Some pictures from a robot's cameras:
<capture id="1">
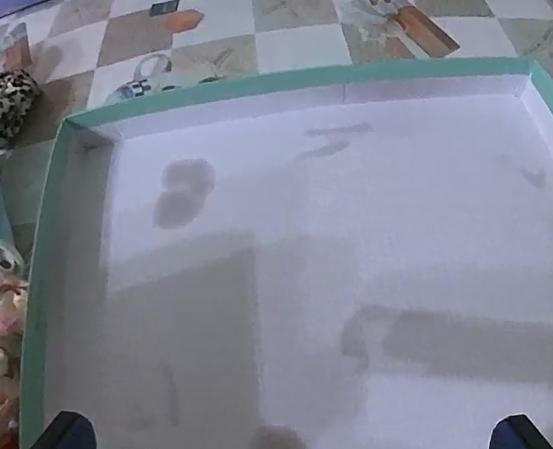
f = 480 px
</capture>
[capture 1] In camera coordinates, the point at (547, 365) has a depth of 0.187m.
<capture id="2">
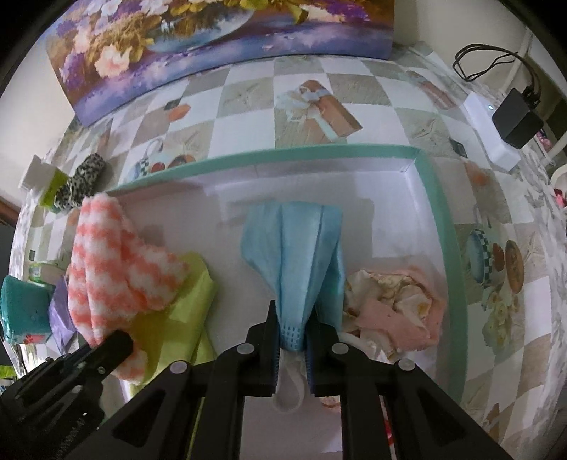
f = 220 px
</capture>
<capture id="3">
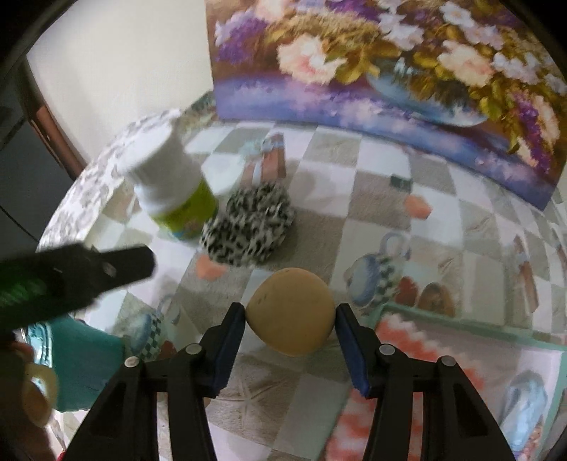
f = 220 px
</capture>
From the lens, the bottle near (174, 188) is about 0.133m away.
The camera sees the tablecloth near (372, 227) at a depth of 0.182m.
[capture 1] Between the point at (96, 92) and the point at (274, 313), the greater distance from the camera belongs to the point at (96, 92).
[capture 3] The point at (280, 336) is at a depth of 0.110m.
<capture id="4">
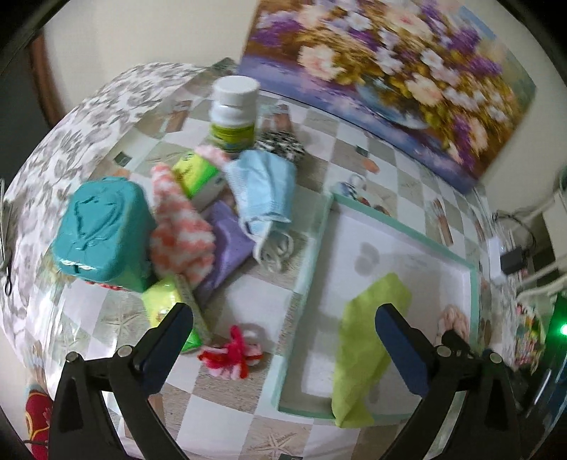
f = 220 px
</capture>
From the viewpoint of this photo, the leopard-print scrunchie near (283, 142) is 0.244m away.
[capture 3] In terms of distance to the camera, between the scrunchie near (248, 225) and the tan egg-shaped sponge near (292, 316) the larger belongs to the scrunchie.
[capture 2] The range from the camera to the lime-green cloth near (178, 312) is 0.127m.
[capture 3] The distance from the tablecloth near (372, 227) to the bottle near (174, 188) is 0.164m.
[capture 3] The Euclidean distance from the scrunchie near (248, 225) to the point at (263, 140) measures 0.170m.
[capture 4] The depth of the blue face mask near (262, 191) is 0.195m.
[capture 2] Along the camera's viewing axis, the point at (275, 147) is 0.170m out.
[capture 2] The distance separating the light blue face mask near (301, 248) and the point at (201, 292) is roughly 0.069m.
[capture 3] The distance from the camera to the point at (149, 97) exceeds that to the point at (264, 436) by 0.257m.
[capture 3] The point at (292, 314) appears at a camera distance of 0.111m.
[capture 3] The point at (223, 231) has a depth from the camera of 0.142m.
